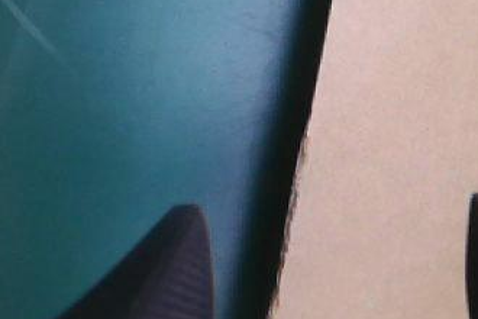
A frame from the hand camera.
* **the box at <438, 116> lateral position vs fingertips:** 4.4cm to the right
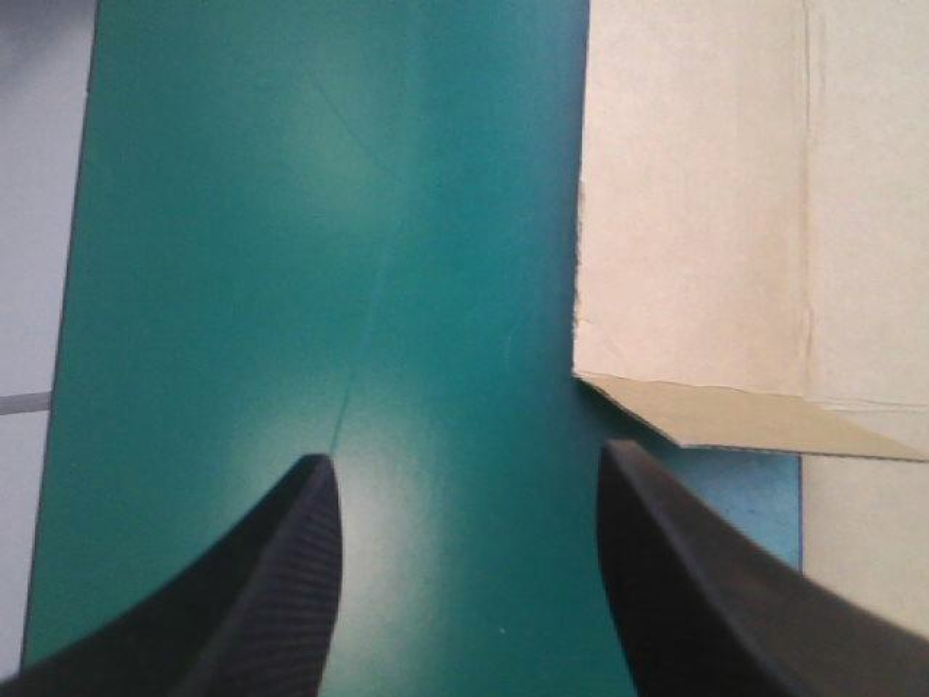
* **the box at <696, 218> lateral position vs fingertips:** 10.8cm to the right
